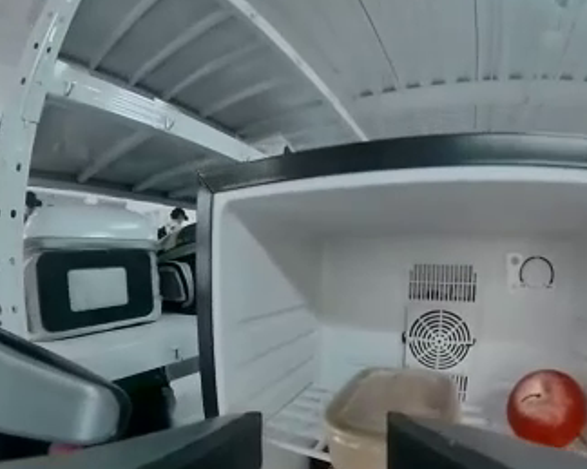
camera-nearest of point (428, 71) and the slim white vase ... not in frame
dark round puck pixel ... not found
